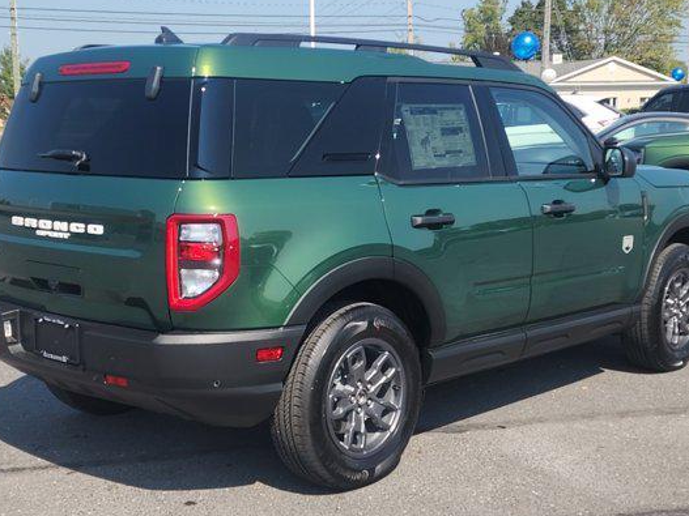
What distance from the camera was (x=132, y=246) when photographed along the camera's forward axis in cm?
377

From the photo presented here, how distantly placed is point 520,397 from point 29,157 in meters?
3.10

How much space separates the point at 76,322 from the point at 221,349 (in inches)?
28.3

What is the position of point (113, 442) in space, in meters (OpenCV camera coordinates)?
(-1.20, 0.95, 4.87)

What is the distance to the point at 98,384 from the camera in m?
3.93

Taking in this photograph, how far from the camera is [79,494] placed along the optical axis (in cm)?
419

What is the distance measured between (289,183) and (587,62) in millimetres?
67813

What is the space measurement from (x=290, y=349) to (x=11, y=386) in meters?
2.71

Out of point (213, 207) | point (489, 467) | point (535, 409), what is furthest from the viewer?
point (535, 409)

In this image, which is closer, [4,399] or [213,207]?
[213,207]

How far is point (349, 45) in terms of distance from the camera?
14.9ft

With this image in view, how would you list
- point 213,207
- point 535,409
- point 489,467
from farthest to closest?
point 535,409, point 489,467, point 213,207

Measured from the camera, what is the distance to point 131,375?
3.77 m

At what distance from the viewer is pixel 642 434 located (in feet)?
16.3

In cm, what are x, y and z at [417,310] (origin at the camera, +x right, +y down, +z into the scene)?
(35, 25, 447)

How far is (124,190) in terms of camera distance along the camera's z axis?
3832 mm

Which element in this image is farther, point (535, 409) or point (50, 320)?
point (535, 409)

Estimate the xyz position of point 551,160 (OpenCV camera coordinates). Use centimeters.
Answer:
(116, -55, 530)

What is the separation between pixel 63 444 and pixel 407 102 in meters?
2.45

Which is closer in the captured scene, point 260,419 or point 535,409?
point 260,419

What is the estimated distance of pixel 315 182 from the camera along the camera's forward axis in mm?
4010

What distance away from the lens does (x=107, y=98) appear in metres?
4.09

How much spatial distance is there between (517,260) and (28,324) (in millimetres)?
2385
